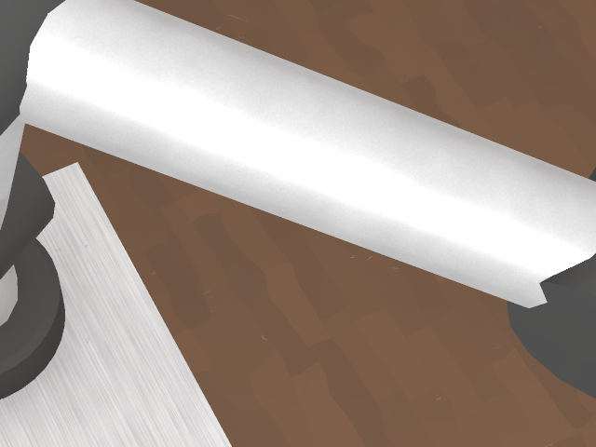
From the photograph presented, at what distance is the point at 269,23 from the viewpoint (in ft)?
6.64

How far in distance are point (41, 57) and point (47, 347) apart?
0.30 metres

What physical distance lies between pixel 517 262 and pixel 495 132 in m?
1.27

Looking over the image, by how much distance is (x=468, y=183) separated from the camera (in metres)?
0.68

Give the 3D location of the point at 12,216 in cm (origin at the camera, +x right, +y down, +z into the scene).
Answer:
(-14.1, -0.3, 83.0)

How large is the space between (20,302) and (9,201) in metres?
0.09

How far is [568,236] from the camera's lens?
0.69 metres

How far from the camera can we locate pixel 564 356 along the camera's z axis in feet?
2.38

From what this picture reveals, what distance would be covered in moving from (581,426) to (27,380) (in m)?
0.95

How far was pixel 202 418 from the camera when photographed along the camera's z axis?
90.5 cm

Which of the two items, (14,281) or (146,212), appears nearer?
(14,281)

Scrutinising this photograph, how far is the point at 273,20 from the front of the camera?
202.6 cm

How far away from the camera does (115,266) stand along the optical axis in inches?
37.60

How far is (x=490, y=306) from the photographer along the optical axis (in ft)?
5.96

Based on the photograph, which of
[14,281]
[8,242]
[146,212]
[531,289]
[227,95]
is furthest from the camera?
[146,212]

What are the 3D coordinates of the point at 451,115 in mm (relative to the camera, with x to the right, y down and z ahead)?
(179, -127, 1954)

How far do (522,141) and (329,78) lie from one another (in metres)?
1.28

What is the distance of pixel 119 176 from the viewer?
1904 millimetres

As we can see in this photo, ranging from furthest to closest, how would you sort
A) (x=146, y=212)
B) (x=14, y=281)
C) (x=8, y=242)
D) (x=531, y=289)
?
1. (x=146, y=212)
2. (x=14, y=281)
3. (x=8, y=242)
4. (x=531, y=289)

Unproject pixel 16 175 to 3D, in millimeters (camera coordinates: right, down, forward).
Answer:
(-140, -24, 830)

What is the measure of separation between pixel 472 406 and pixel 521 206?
3.589ft

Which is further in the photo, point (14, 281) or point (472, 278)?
point (14, 281)
